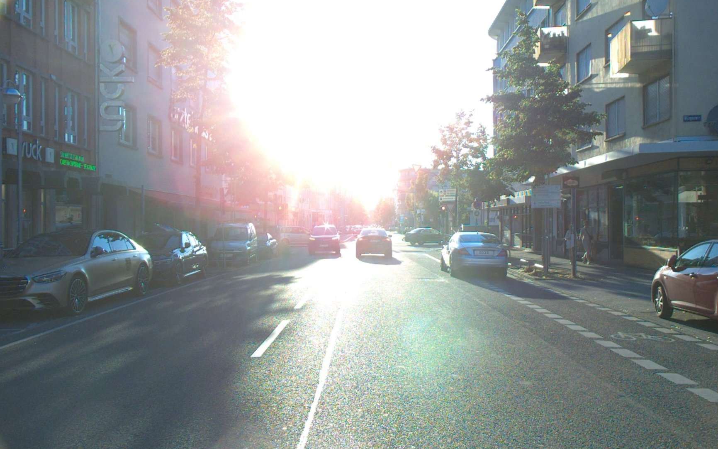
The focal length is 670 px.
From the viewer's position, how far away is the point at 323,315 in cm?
1111

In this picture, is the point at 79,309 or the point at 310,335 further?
the point at 79,309

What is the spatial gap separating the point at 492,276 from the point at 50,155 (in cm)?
1406

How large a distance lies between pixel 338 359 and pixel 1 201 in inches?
550

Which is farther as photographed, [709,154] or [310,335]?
[709,154]

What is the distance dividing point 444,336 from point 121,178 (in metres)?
20.5

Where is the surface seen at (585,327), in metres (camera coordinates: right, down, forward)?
(3.54, 1.54, 10.42)

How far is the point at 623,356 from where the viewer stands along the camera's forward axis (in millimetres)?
8071

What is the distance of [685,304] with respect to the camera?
37.1 feet

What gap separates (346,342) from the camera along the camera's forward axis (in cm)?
863

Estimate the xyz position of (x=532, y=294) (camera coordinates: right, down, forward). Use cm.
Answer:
(411, 157, 1578)

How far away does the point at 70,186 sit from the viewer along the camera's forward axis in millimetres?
19606

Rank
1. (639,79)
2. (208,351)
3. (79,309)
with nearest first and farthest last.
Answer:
(208,351) < (79,309) < (639,79)

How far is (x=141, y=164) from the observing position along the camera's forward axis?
1131 inches

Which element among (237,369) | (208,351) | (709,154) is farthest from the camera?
(709,154)

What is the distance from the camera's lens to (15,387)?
6614 mm

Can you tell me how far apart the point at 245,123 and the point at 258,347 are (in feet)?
58.8

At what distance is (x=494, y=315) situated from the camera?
11.5m

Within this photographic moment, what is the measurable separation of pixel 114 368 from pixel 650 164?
2139cm

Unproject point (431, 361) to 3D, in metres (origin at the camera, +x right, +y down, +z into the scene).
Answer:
(0.82, 1.46, 7.51)

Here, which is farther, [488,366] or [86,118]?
[86,118]

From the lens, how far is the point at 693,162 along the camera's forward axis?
21492 mm

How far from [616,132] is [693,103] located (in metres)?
6.01
